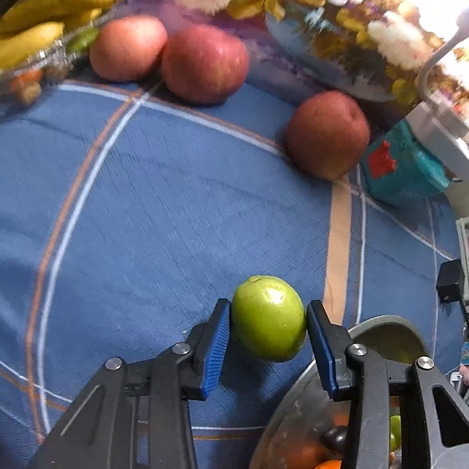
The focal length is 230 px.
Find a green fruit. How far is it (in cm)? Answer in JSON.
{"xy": [267, 311], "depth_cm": 10.8}
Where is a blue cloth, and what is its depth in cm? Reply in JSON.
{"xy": [112, 210], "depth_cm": 12.3}
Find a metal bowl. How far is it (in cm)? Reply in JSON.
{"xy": [286, 428], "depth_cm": 13.8}
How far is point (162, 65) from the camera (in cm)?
13.6
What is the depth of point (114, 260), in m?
0.118
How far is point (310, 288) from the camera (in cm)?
17.6
